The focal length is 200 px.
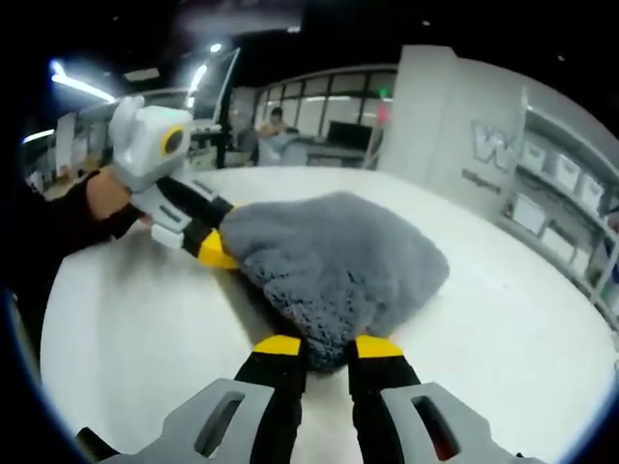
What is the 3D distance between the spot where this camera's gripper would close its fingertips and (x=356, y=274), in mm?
37

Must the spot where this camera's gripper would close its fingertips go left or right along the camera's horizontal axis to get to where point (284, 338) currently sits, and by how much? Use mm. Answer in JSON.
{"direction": "left", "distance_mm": 31}

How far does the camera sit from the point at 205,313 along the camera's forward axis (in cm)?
14.4

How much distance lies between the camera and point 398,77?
6.703 ft

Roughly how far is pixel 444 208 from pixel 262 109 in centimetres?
623.2

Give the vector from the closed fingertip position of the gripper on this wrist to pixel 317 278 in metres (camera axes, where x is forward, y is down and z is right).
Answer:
(0.001, -0.032, -0.014)

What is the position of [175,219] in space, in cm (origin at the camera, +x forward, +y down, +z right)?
(15.8, -2.1, -13.9)

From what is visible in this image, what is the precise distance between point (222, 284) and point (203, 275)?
0.025m

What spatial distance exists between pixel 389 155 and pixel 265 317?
291.1 cm

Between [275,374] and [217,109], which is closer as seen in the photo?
[275,374]

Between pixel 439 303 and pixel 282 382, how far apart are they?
0.683 feet

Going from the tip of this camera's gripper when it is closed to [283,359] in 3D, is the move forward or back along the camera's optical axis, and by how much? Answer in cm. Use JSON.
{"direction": "back", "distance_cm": 4.8}

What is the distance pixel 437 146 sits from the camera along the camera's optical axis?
213.3 cm

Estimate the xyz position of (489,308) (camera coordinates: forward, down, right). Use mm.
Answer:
(201, 91, 230)

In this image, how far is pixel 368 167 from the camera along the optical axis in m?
2.762

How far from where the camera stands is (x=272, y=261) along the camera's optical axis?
150mm

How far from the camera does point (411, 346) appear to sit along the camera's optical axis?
150 mm

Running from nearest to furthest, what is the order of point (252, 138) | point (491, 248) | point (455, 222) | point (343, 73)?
point (491, 248) < point (455, 222) < point (343, 73) < point (252, 138)

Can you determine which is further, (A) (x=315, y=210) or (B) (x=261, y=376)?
(A) (x=315, y=210)

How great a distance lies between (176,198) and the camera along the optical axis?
18.7cm

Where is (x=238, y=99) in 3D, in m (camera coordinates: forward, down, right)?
(4.453, -4.083, -2.384)

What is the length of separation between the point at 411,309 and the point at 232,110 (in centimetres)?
637.6

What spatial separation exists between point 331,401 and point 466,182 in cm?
276.9

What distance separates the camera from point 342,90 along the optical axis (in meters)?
3.521

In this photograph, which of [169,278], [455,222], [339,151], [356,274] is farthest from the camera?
[339,151]

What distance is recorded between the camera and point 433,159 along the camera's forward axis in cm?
223.1

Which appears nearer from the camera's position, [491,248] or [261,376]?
[261,376]
